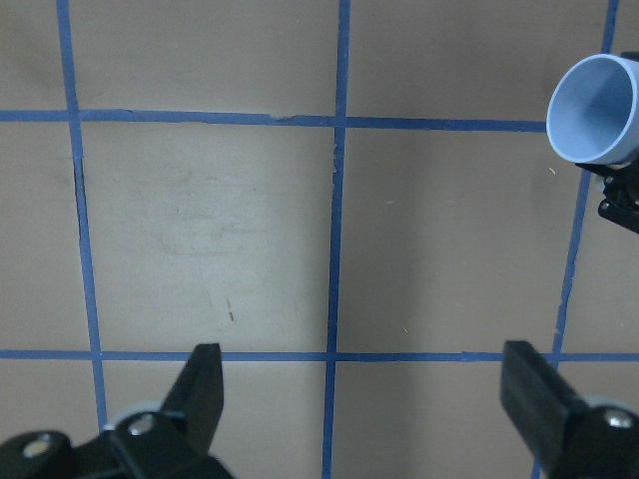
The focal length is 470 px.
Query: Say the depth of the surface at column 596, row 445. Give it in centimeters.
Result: It's about 9.0 cm away.
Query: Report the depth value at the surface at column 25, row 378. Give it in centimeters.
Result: Around 47.8 cm.
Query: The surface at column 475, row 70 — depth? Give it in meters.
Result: 0.421 m from the camera.
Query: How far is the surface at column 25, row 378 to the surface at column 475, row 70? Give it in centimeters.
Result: 53.7 cm
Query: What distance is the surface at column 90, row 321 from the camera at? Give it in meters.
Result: That's 0.466 m.
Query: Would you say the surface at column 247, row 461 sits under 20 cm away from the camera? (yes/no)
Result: No
